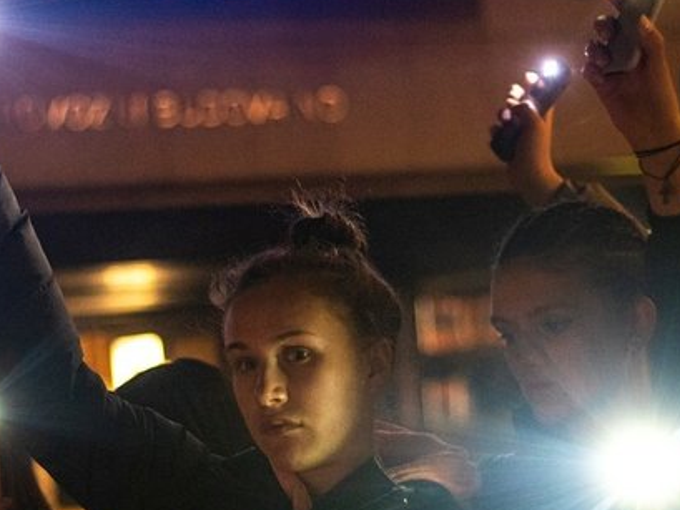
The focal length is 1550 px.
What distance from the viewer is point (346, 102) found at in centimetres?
705

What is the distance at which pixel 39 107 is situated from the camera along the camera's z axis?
6.65m

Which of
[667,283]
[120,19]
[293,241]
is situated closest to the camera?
[667,283]

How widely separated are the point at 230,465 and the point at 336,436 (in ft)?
0.83

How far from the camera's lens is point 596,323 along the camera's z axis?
7.64 feet

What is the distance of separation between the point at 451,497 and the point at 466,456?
0.31 m

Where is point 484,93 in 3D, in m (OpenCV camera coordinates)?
(0.67, -0.75, 7.24)

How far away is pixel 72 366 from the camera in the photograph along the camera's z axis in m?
2.31

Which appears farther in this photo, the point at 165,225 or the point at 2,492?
the point at 165,225

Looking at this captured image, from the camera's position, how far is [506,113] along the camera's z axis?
3.01 meters

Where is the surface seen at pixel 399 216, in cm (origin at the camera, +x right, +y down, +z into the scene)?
(27, -18, 713)

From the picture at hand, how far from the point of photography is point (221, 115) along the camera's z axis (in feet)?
22.5

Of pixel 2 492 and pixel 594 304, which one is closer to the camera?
pixel 594 304

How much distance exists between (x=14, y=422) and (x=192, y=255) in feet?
14.4

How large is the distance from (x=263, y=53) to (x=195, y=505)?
4735 mm

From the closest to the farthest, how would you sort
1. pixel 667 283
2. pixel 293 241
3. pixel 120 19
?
pixel 667 283 < pixel 293 241 < pixel 120 19

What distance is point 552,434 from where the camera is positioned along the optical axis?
7.78 ft

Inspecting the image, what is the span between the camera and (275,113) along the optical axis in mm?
6954

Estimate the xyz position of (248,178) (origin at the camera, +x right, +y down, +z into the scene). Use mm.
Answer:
(-407, -340, 6877)

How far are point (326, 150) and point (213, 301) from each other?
4384mm

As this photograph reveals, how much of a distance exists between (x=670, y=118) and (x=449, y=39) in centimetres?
538

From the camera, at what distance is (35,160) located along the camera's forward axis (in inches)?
262

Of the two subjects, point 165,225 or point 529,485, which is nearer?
point 529,485
